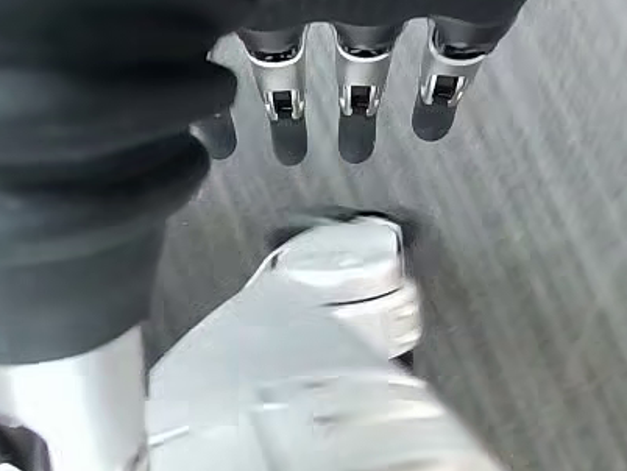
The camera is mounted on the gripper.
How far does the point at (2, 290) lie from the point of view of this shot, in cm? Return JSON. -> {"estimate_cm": 6.0}
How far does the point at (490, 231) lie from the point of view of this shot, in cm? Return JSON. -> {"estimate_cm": 60.9}
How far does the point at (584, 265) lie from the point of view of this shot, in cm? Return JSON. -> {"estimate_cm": 59.3}
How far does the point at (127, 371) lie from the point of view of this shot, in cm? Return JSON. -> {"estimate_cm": 8.4}
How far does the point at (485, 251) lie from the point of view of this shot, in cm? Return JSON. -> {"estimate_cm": 61.2}
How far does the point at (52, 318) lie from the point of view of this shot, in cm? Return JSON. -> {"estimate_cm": 6.7}
